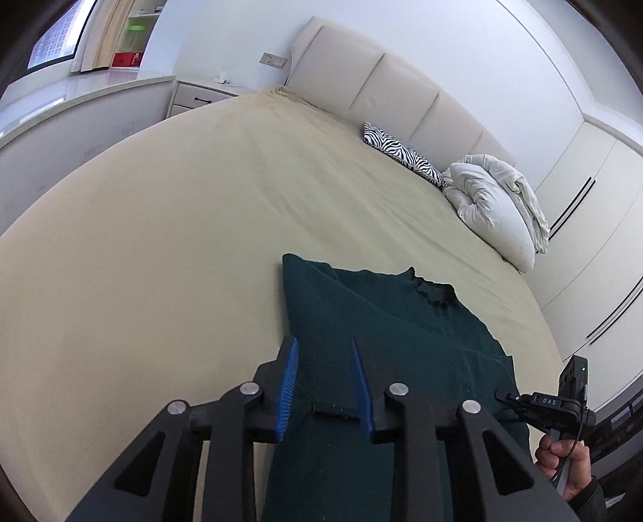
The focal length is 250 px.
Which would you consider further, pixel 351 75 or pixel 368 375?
pixel 351 75

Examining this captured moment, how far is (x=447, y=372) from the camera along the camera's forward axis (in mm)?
246

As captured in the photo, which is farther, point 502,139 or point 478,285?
point 502,139

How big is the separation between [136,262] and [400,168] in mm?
1230

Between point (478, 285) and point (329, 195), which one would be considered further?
point (478, 285)

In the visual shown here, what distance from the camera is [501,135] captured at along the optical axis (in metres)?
1.354

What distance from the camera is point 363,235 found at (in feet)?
1.248

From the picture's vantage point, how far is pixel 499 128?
132.2cm

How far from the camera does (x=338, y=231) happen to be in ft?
1.145

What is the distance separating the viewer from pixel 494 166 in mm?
975

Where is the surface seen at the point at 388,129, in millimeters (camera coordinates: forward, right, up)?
(1359, 439, 960)

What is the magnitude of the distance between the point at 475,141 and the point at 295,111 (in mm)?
1317

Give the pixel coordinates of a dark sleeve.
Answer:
(591, 500)

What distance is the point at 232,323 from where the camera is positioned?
0.565 feet

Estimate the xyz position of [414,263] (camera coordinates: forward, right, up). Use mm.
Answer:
(415, 166, 23)

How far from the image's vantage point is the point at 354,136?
1134 millimetres

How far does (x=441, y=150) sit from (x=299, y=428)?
180.3 cm

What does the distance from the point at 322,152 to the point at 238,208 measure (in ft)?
1.403

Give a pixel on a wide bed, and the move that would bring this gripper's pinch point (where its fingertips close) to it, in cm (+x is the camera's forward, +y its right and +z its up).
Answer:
[181,225], offset (7.4, -13.4, 8.3)
